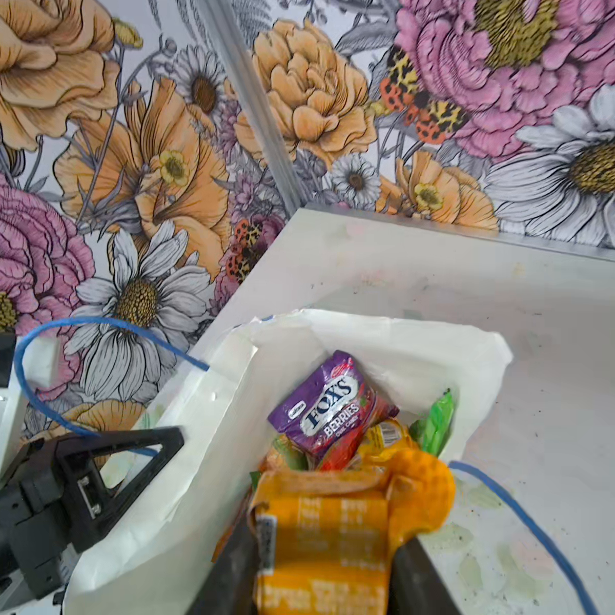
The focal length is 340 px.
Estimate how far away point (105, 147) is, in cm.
55.0
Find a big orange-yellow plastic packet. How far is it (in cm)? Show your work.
Pixel: (332, 524)
Edge pixels: (258, 541), (435, 529)
Span in the image = √((435 - 258)² + (541 - 529)²) = 177 px
True span ≈ 4.0 cm
Depth = focal length × true span / span in the image = 340 × 4.0 / 177 = 7.7 cm
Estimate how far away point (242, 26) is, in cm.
62.9
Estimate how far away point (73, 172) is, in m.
0.53
